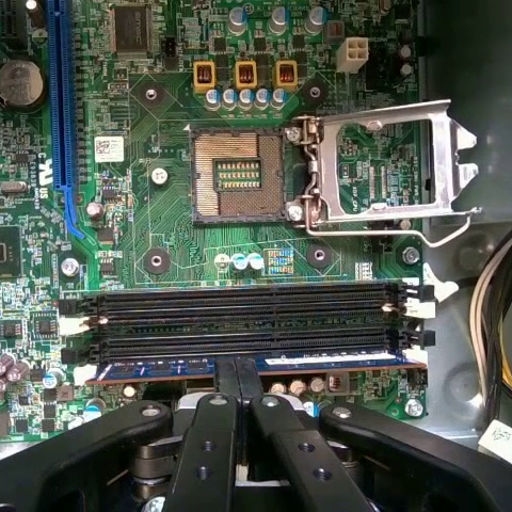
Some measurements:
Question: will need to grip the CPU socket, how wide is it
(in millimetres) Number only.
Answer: 41

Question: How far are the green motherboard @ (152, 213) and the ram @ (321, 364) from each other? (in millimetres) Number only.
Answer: 98

